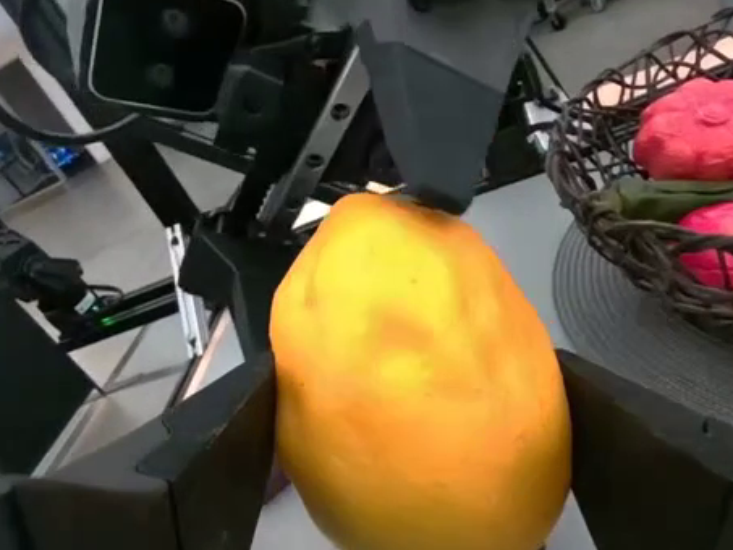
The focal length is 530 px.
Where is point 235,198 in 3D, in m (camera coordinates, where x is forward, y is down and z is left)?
(0.199, -0.029, 0.050)

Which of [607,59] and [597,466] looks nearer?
[597,466]

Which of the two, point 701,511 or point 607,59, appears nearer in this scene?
point 701,511

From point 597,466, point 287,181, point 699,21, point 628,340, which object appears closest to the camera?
point 597,466

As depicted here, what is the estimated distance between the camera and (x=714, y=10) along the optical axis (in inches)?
105.96

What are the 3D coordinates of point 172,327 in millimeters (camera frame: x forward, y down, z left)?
(2591, 262, 972)

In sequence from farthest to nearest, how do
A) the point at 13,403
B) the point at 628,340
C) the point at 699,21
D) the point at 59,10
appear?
the point at 699,21 → the point at 13,403 → the point at 59,10 → the point at 628,340

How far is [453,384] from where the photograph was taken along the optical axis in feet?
0.278

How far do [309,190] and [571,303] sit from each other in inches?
9.84

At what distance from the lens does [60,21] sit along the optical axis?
0.474 meters

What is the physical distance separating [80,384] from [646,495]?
2608mm

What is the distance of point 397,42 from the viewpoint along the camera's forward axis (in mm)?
110

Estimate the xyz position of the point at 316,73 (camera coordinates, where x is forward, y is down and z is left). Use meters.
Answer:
(0.167, -0.065, 0.016)

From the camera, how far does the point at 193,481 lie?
6.3cm

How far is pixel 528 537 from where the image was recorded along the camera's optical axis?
0.284 feet

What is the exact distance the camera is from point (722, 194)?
0.329 m

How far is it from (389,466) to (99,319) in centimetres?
71.5

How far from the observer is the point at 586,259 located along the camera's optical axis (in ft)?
1.301

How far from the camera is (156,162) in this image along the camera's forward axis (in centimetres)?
54.7

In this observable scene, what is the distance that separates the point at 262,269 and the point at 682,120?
30.4 centimetres

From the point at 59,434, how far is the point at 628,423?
247.4 centimetres

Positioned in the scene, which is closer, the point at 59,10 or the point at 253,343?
the point at 253,343

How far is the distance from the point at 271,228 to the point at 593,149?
0.278 metres
